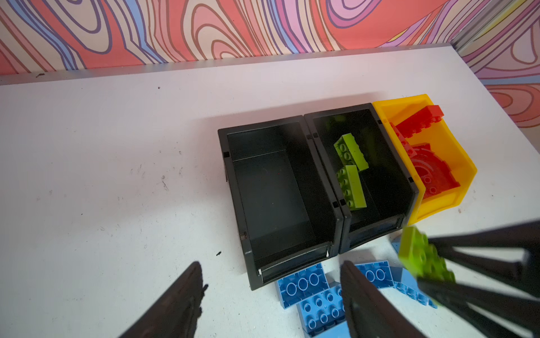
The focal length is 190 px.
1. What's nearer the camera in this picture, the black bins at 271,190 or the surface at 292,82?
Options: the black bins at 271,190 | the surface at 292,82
the black bins at 271,190
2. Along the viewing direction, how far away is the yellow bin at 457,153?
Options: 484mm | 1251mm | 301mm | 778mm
301mm
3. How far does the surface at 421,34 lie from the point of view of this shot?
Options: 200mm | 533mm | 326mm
533mm
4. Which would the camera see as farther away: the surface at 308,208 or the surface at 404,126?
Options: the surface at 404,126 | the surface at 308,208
the surface at 404,126
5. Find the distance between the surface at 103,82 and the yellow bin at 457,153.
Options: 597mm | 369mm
597mm
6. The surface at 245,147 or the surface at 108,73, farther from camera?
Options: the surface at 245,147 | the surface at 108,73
the surface at 108,73
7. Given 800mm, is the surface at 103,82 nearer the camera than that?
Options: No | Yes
Yes
